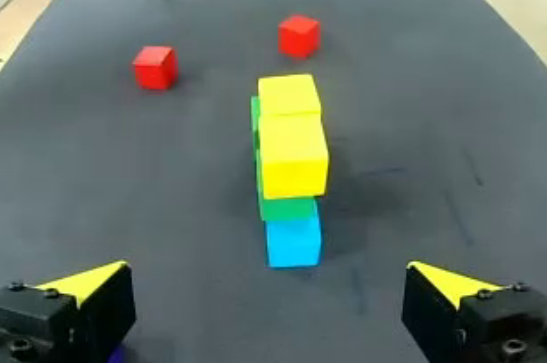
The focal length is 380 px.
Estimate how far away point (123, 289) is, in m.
0.095
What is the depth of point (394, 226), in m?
0.238
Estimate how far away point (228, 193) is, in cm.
26.0
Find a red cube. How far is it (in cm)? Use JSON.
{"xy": [300, 34], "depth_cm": 35.3}
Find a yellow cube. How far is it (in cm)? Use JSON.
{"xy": [293, 141], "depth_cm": 17.4}
